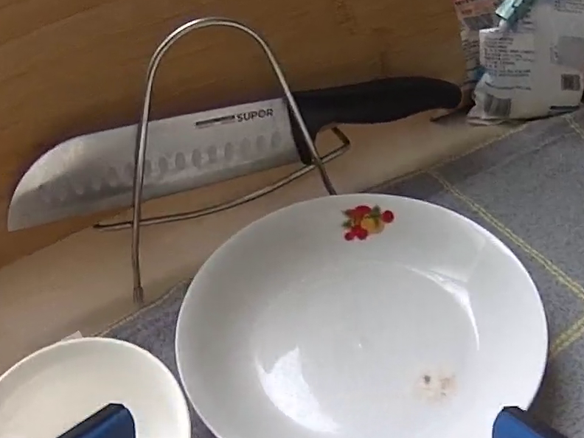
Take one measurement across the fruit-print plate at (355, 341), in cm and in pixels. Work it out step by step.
Physical span ≈ 17.7 cm
Edges: (175, 343), (546, 343)
Span in the image = 546 - 175 = 371 px
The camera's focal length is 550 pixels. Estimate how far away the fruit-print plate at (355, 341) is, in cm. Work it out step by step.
Distance from the camera = focal length × physical span / span in the image = 550 × 17.7 / 371 = 26.2 cm
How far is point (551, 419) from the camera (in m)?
0.247
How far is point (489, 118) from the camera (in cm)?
43.0
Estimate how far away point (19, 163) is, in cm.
26.0
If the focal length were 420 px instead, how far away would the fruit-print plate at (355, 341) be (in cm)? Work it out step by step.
Distance from the camera = focal length × physical span / span in the image = 420 × 17.7 / 371 = 20.0 cm
